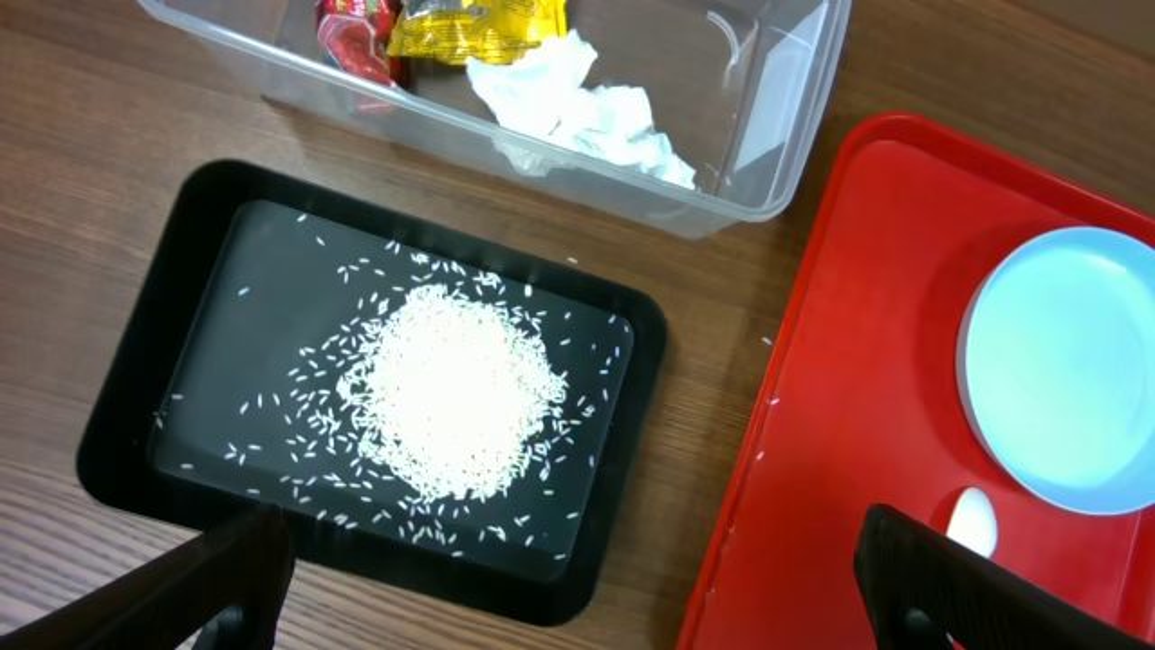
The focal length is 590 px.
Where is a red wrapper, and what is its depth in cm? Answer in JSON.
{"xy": [352, 27], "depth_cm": 31.3}
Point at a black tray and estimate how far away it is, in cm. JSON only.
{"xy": [127, 434], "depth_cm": 30.5}
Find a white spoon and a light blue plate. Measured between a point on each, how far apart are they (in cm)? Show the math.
White spoon: at (971, 524), depth ≈ 36.9 cm
Light blue plate: at (1065, 371), depth ≈ 39.1 cm
Offset in the image plane ≈ 12.4 cm
Depth offset = 39.1 - 36.9 = 2.2 cm
Total distance = √(offset in the image plane² + depth offset²) = √(12.4² + 2.2²) = 12.6 cm
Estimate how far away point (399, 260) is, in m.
0.345
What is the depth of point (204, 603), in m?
0.074
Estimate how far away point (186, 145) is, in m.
0.339
